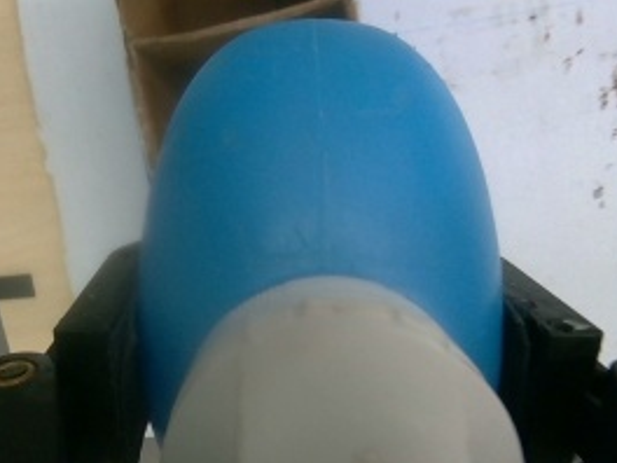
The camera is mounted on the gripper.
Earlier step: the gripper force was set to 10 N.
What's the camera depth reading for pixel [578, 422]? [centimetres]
7.9
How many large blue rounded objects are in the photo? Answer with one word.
One
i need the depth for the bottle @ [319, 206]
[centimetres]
7.2
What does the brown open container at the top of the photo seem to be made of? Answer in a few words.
Brown cardboard
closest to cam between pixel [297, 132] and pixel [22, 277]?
pixel [297, 132]
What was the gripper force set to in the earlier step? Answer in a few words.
10 N
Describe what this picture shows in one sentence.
A smooth blue object with a whitish rounded part in front of it sits between black gripper fingers, with a brown cardboard box and a marked white surface behind it.
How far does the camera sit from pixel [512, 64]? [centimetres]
38.5
